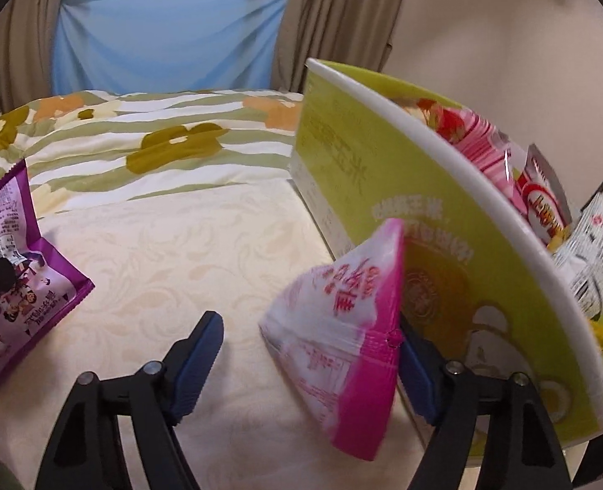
Query: Who's closer to the camera, point x=168, y=128 or the green snack box @ x=384, y=198?
Result: the green snack box @ x=384, y=198
Query: Who's closer to the camera, point x=169, y=64 or the pink-and-white packet @ x=343, y=319?
Result: the pink-and-white packet @ x=343, y=319
Query: Who's closer to the camera, point x=290, y=66 or point x=501, y=233?
Result: point x=501, y=233
Query: Who's closer to the camera, point x=372, y=201 or point x=295, y=261?
Result: point x=372, y=201
Query: Quick one: depth of point x=410, y=106?
Result: about 8 inches
